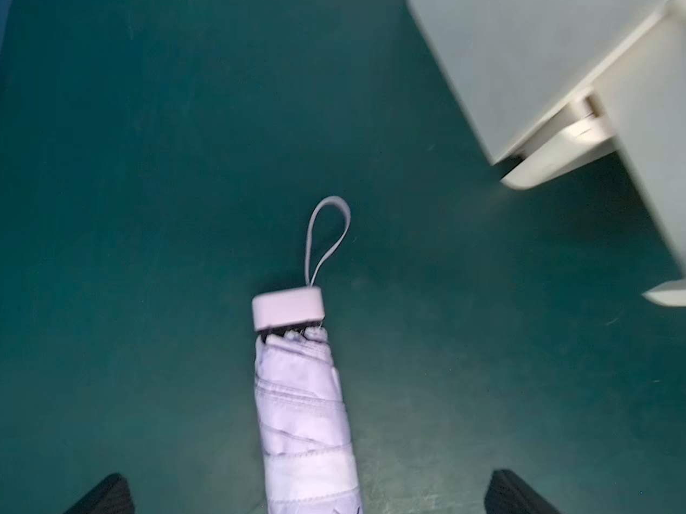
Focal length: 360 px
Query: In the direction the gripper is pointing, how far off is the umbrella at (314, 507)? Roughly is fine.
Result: Approx. 9 centimeters.
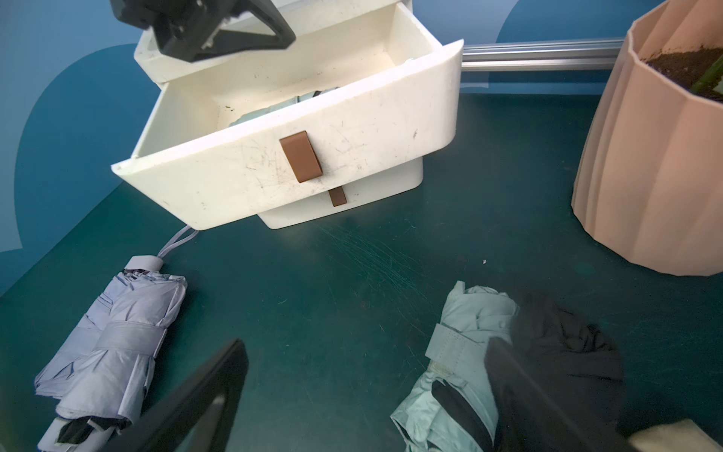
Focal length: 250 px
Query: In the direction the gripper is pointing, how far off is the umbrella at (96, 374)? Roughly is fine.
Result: Approx. 11 centimeters.
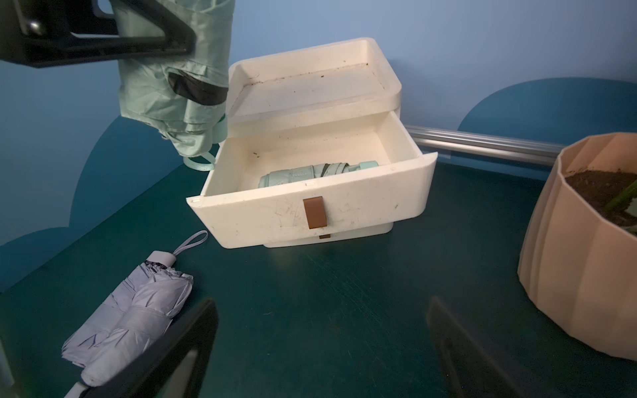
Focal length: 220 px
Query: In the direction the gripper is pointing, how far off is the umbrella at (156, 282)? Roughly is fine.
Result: Approx. 21 centimeters.
